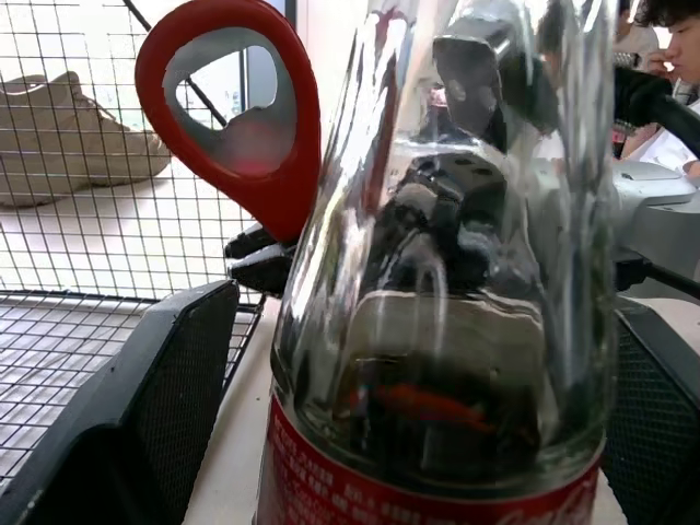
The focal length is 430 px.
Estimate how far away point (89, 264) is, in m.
0.321
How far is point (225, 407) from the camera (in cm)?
19.8
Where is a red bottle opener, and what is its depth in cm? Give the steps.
Pixel: (264, 159)
Edge pixels: (194, 171), (300, 40)
Size in pixels = sqrt((300 - 194)**2 + (171 - 40)**2) = 169 px
Actual size ~ 4.4 cm
Depth = focal length * actual size / size in pixels = 430 * 4.4 / 169 = 11.2 cm
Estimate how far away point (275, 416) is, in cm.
6.0
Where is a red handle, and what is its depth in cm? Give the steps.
Pixel: (278, 197)
Edge pixels: (194, 171), (299, 41)
Size in pixels = sqrt((299 - 194)**2 + (171 - 41)**2) = 167 px
Actual size ~ 4.4 cm
Depth = focal length * actual size / size in pixels = 430 * 4.4 / 167 = 11.3 cm
